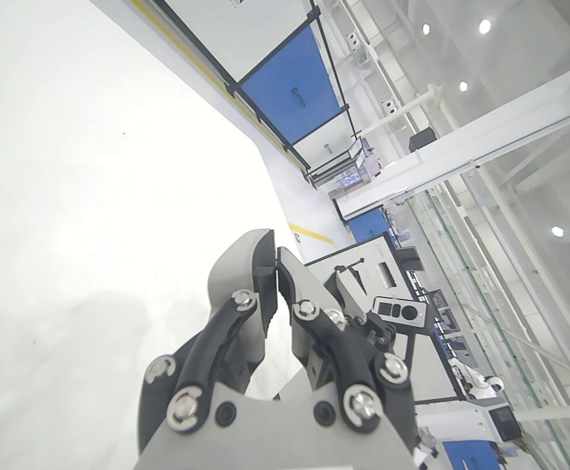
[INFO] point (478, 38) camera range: 2.9 metres
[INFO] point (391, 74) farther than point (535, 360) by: 0.9 metres
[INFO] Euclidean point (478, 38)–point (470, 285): 3.5 metres
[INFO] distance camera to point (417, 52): 4.1 metres
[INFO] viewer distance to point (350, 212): 3.7 metres
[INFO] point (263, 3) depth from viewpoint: 1.8 metres
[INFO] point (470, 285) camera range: 4.1 metres
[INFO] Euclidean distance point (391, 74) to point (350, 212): 2.7 metres
